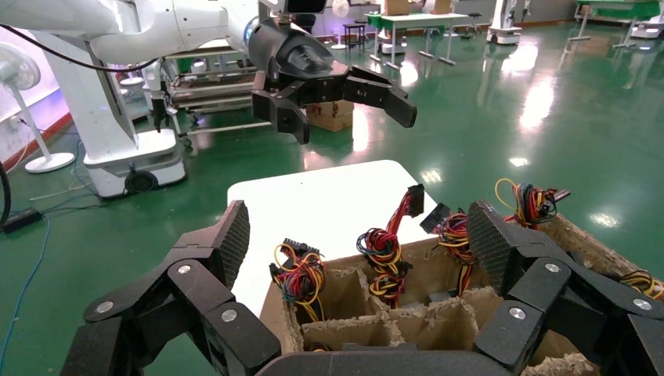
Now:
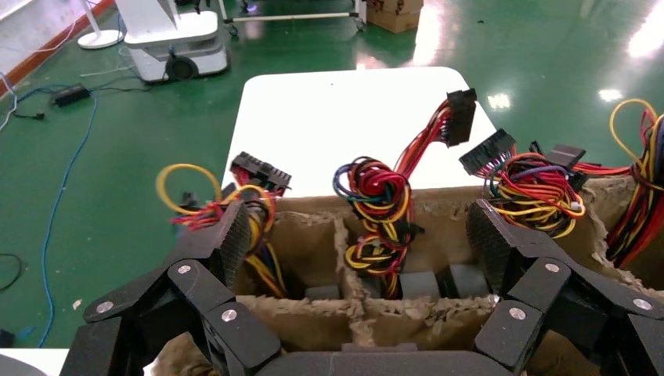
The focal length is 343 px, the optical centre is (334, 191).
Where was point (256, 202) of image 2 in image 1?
[316, 263]
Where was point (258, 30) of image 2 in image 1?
[209, 140]
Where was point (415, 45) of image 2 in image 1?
[352, 139]
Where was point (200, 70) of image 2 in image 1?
[160, 182]
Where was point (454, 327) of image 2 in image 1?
[441, 322]
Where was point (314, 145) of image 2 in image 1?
[299, 233]
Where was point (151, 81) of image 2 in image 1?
[110, 196]
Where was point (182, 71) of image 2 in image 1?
[142, 184]
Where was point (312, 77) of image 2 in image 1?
[284, 179]
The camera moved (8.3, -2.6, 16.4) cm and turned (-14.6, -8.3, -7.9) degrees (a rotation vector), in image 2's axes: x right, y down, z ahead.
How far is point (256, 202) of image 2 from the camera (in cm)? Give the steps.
Same point in image 1: (316, 263)
Lens distortion: small
Without the rotation = (316, 263) rotated by (14.6, 8.3, 7.9) degrees = (362, 175)
Disparity in x = 362 − 256 = 106 px
Pixels from centre = 362 − 334 = 28 px
Depth = (focal length × move right − pixels from centre × move ahead) ÷ disparity = (343 × 8.3 − 28 × 16.4) ÷ 106 = (2846.9 − 459.2) ÷ 106 = 2387.7 ÷ 106 = 22.5 cm
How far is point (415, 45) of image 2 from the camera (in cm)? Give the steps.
Same point in image 1: (352, 139)
Lens distortion: small
Without the rotation = (352, 139) rotated by (14.6, 8.3, 7.9) degrees = (420, 49)
Disparity in x = 420 − 415 = 5 px, too small to triangulate
Depth ≈ 267.7 cm
